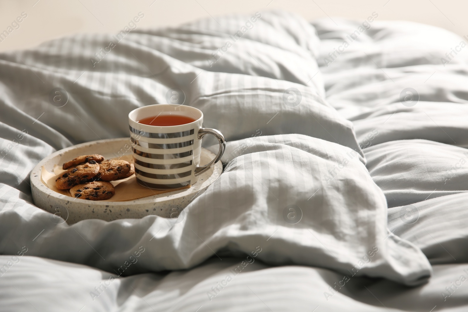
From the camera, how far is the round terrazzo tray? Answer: 0.542 m
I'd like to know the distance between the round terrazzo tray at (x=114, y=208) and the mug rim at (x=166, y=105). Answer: 0.166 m
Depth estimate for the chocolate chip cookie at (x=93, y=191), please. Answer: 0.564 m
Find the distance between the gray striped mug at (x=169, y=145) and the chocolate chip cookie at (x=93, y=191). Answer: 0.105 m
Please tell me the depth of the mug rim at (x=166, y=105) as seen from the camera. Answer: 0.641 m
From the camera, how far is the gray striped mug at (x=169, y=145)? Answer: 0.583 m
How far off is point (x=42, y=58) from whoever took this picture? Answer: 0.798 m
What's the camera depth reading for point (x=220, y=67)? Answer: 0.818 m
